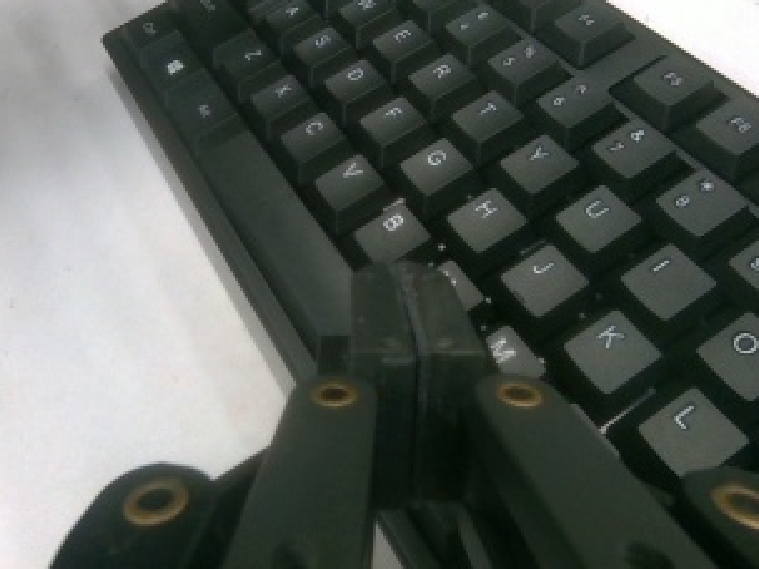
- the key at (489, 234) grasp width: 1.7 centimetres
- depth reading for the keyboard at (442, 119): 14.1 centimetres
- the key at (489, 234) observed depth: 11.9 centimetres
